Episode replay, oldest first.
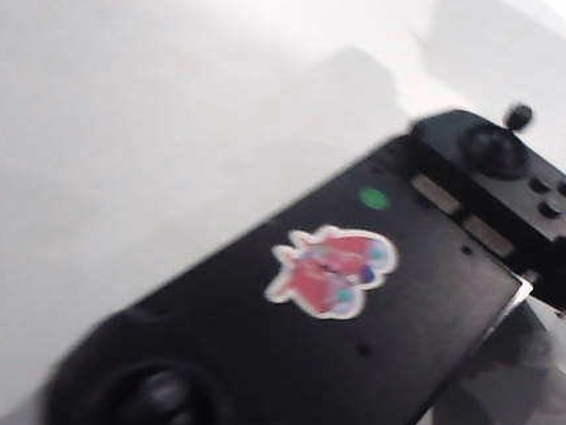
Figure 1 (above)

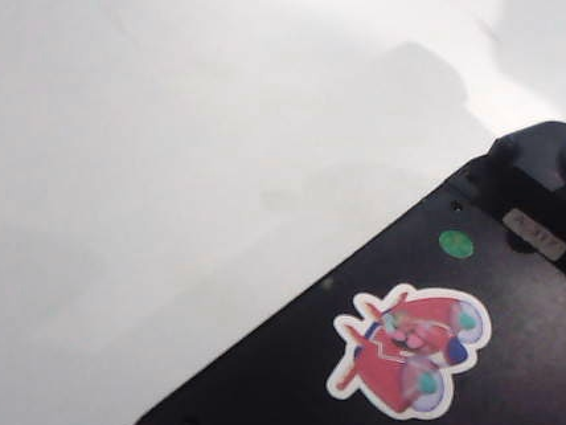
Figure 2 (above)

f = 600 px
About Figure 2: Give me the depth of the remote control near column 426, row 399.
5.6 in
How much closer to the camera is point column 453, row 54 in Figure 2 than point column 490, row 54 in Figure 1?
4.0 in
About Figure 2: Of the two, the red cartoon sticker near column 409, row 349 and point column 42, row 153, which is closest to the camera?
The red cartoon sticker near column 409, row 349
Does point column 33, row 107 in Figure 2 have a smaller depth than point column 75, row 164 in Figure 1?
Yes
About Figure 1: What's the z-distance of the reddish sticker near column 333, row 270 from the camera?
7.9 in
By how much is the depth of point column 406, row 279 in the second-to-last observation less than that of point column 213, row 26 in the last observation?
1.3 in
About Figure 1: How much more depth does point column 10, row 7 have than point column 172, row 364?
3.9 in
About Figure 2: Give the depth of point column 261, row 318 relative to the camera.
6.8 in
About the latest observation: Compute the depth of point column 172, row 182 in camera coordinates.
7.5 in
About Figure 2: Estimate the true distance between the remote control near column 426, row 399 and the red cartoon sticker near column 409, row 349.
0.5 in
